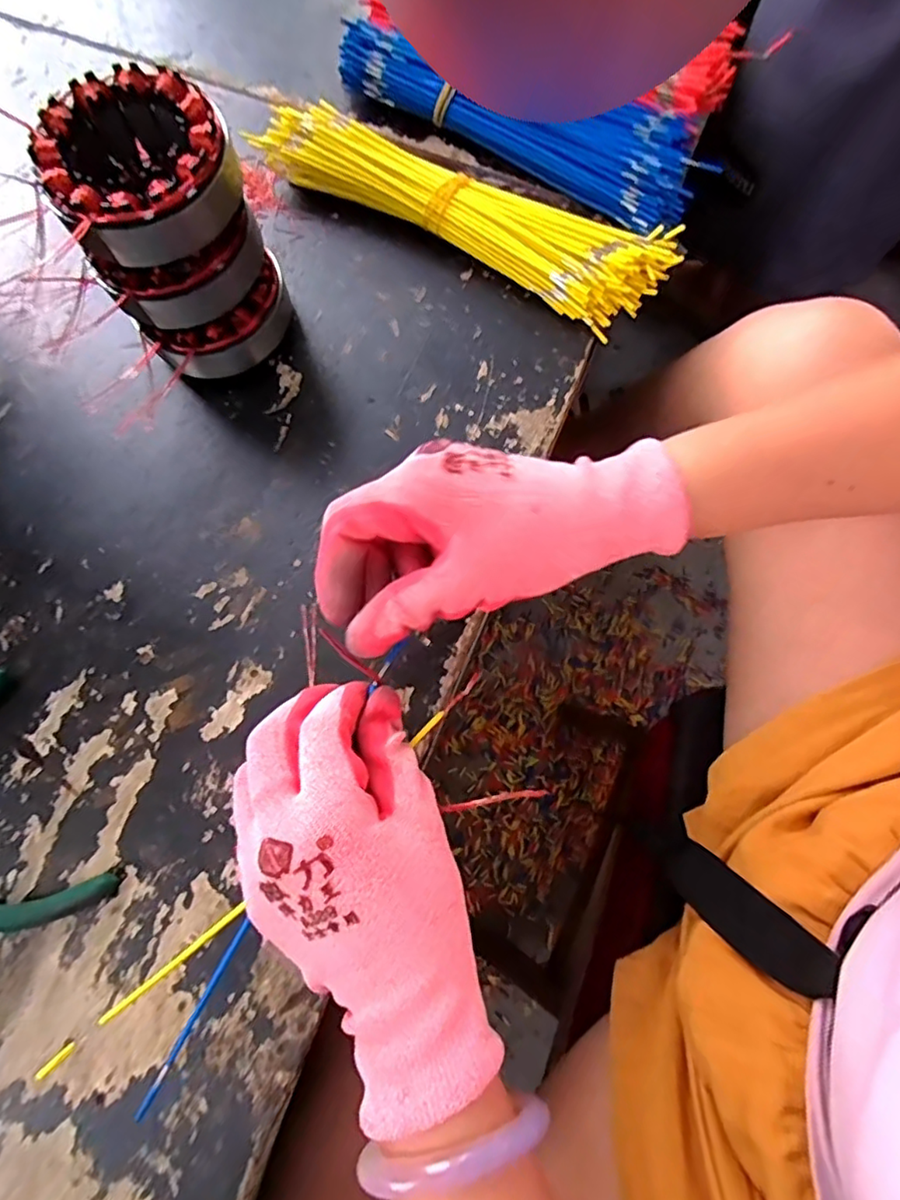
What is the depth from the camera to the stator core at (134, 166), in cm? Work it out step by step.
Edge pixels: (32, 164), (238, 164)
Physical span parallel to the image plane: about 9.7 cm
Apparent span = 238 - 32 = 206 px
Focal length: about 600 px
Depth = focal length * physical span / apparent span = 600 * 9.7 / 206 = 28.3 cm
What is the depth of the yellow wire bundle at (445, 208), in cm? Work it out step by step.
Edge pixels: (247, 136), (666, 279)
Physical span parallel to the image plane: about 27.9 cm
Apparent span = sqrt((666 - 247)^2 + (279 - 136)^2) = 443 px
Depth = focal length * physical span / apparent span = 600 * 27.9 / 443 = 37.8 cm
